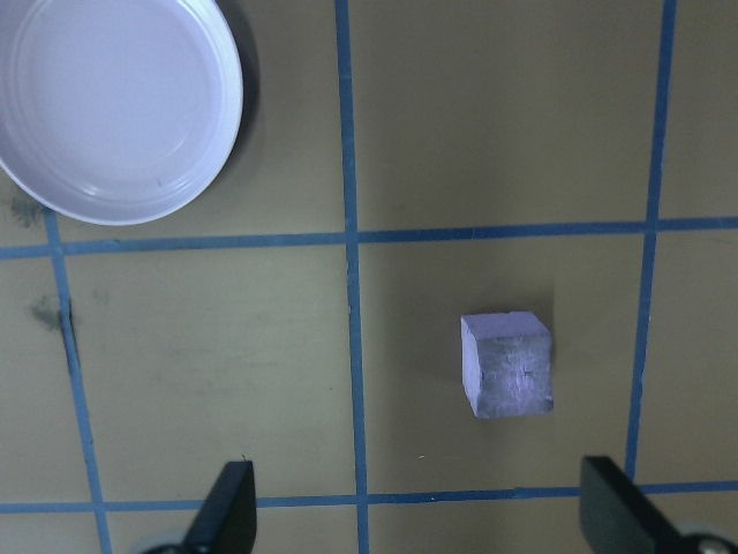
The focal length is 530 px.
- Where along the depth axis is the purple block, counting from the camera, in cm? No need to be exact.
- 39 cm
- width of the purple block, in cm? No need to be exact.
- 7 cm
